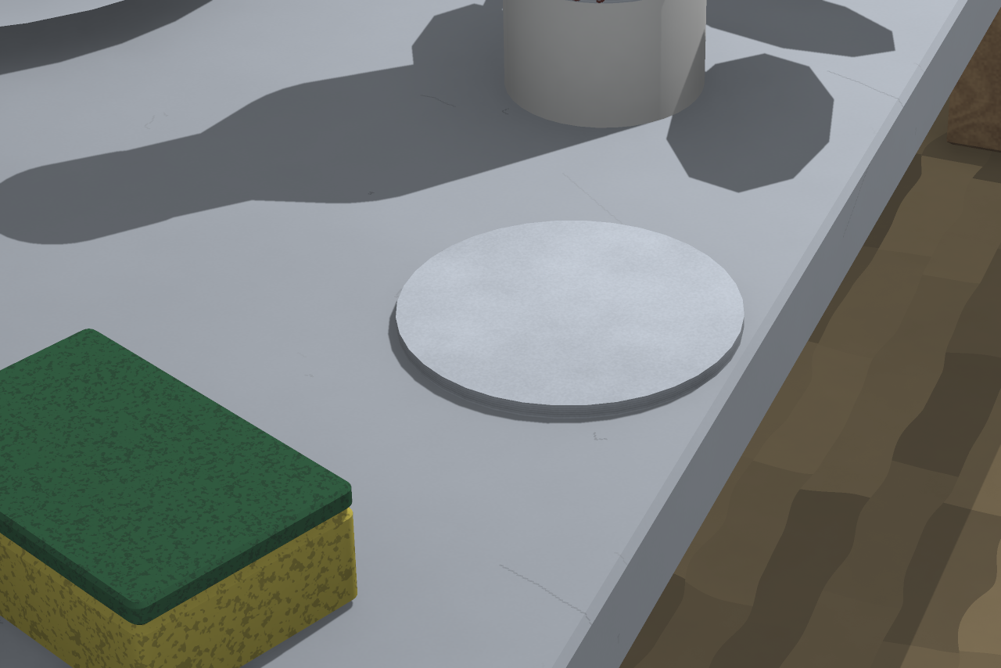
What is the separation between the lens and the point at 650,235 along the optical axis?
0.774 m

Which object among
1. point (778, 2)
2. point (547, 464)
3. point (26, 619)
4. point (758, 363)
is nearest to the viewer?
point (26, 619)

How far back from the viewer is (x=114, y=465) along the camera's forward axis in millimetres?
638

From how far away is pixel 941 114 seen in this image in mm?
2308

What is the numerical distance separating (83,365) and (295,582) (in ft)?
0.274

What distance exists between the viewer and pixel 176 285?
764 millimetres

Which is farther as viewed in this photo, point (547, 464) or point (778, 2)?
point (778, 2)

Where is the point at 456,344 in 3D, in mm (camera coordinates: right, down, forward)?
(-11, 3, 730)

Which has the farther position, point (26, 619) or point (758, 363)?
point (758, 363)

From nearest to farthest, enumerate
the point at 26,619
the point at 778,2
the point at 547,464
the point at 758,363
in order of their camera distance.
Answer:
the point at 26,619 < the point at 547,464 < the point at 758,363 < the point at 778,2

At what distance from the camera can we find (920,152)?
7.402 ft

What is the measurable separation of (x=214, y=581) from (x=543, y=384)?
0.133 metres

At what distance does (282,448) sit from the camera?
2.107 feet

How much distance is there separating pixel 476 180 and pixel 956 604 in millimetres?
1027

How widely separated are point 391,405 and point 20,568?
0.122 metres

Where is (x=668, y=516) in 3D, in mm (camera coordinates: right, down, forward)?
(40, 44, 686)

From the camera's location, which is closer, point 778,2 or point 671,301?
point 671,301

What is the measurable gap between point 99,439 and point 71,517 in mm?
30

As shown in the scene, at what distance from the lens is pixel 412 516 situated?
674 millimetres

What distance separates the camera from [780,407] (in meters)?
1.958

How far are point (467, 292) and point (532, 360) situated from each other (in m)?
0.037

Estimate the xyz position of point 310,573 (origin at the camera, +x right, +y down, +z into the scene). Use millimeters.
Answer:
(-42, 53, 630)

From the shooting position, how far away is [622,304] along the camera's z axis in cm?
74.4
